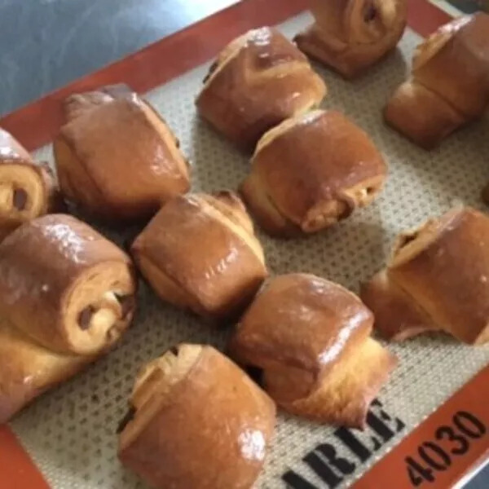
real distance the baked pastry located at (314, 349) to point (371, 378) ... 0.042m
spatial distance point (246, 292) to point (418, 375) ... 0.103m
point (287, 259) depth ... 0.781m
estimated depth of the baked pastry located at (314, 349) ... 0.687m
